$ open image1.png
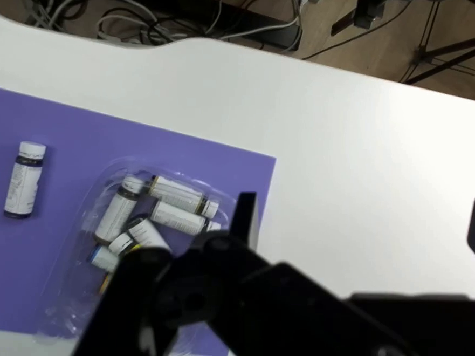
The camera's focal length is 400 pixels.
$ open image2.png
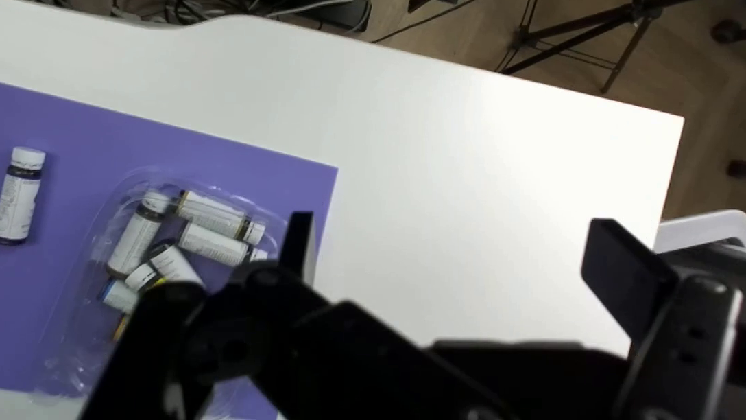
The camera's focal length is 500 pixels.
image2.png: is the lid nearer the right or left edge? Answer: left
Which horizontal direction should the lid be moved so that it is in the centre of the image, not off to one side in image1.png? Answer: right
